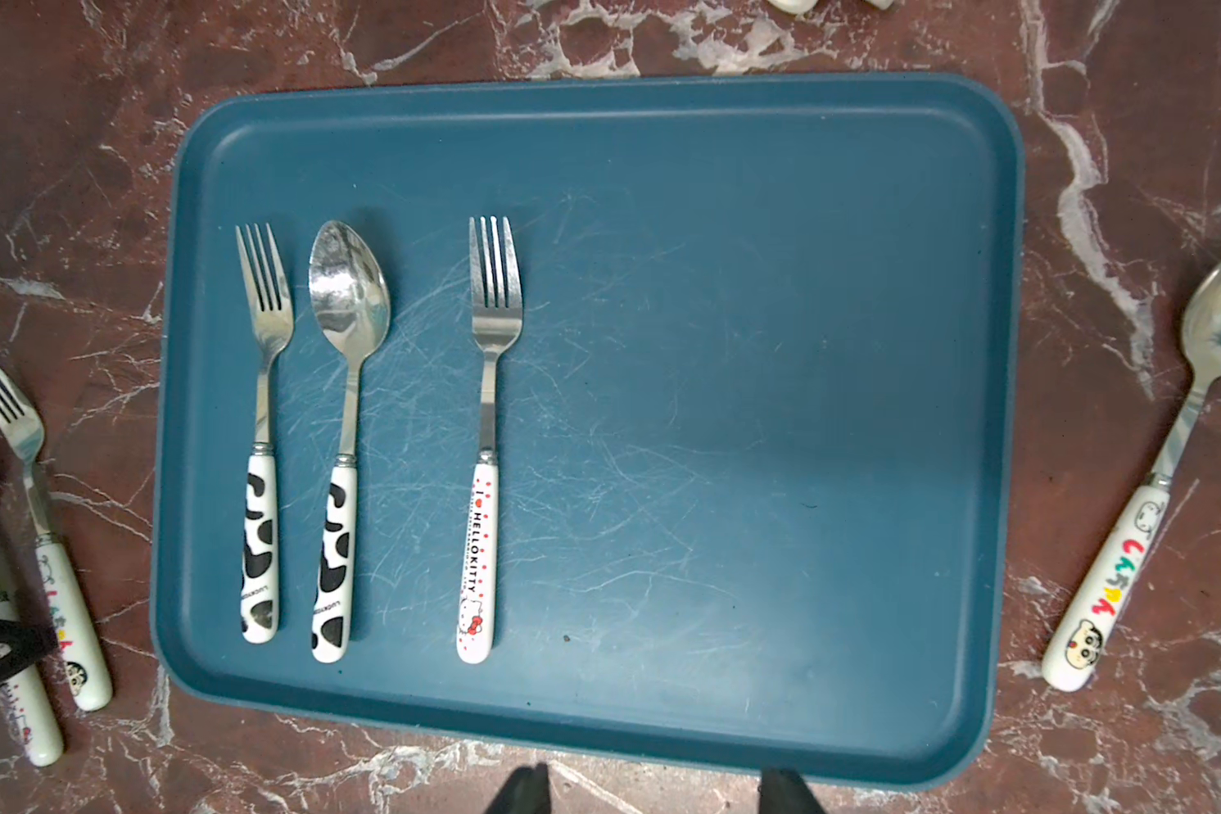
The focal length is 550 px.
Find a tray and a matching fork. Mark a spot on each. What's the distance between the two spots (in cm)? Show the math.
Tray: pixel (758, 365), depth ≈ 23.6 cm
Matching fork: pixel (267, 291), depth ≈ 26.4 cm
Difference in the image plane ≈ 23.3 cm
Depth difference = 26.4 − 23.6 = 2.8 cm
Total distance = √(difference in the image plane² + depth difference²) = √(23.3² + 2.8²) = 23.5 cm
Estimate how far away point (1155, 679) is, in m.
0.223
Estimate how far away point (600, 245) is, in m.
0.246
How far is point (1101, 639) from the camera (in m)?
0.215
